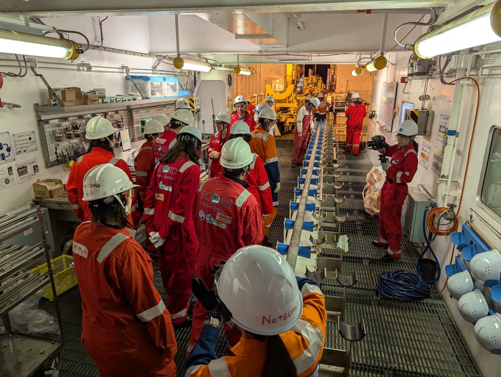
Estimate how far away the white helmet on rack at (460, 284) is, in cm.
286.3
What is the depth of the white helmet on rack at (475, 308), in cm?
257.6
